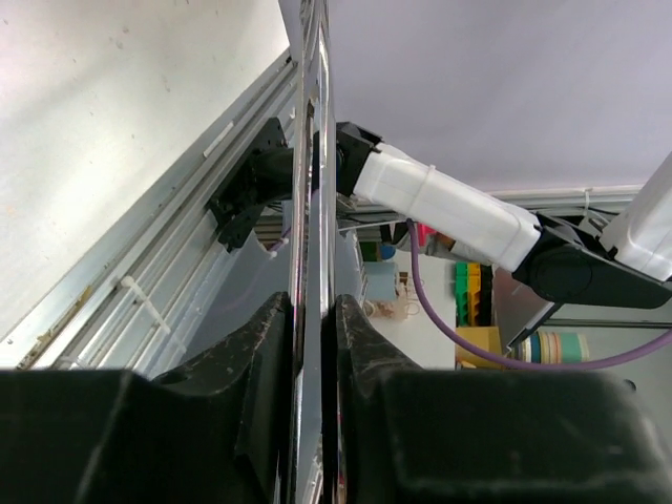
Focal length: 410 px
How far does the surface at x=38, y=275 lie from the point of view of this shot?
25.2cm

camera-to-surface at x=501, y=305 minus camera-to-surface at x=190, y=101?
56.3cm

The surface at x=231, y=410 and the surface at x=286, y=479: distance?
4.8cm

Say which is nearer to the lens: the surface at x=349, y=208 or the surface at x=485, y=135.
the surface at x=485, y=135

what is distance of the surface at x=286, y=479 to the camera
10.2cm

